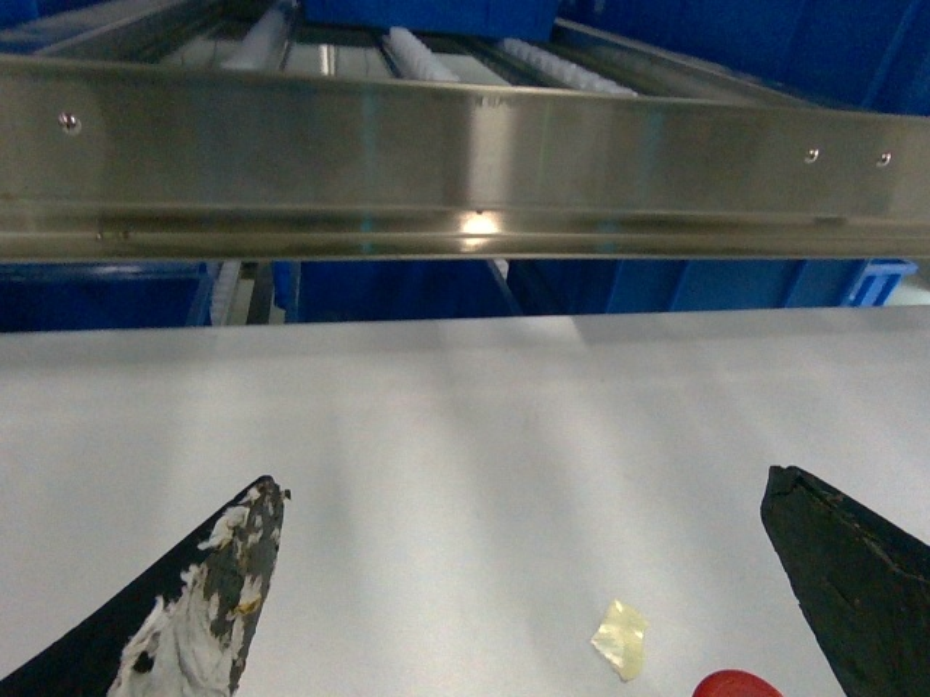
Does the end effector have to travel left to line up with the pale yellowish scrap near <618, 638>?
A) Yes
B) No

B) No

tcp to the pale yellowish scrap near <618, 638> along the approach axis, how far
A) 0.066 meters
B) 0.101 meters

B) 0.101 meters

From the hand camera, give the pale yellowish scrap near <618, 638>'s vertical offset from the gripper centerline.
A) 0.186 meters up
B) 0.186 meters down

B) 0.186 meters down

